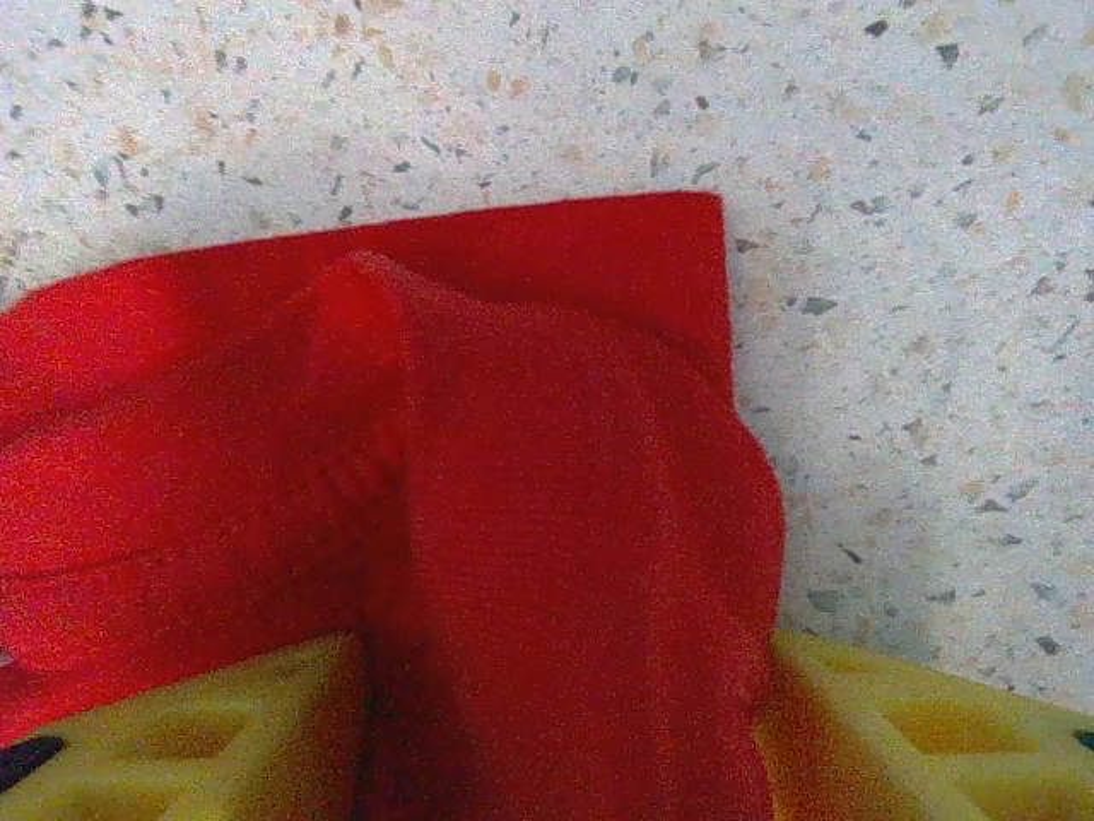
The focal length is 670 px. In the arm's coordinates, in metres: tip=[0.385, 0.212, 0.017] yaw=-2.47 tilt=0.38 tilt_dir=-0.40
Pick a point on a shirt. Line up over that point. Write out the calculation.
Shirt: pixel (513, 428)
Where the gripper would land: (559, 666)
Error right in the picture: about -0.002 m
Error up in the picture: about 0.035 m
Picture right, in the arm's axes = (cos(yaw), sin(yaw)) = (cos(-2.47), sin(-2.47)) = (-0.783, -0.622)
Picture up, in the arm's axes = (-sin(yaw), cos(yaw)) = (0.622, -0.783)
Move = error right * picture right + error up * picture up = -0.002 * (-0.783, -0.622) + 0.035 * (0.622, -0.783) = (0.023, -0.026) m
New position = tip + move = (0.385, 0.212) + (0.023, -0.026) = (0.408, 0.186) m
Distance to move = sqrt(0.023^2 + (-0.026)^2) = 0.035 m
Lined up already (within 0.02 m)? 0.035 >= 0.02, so no
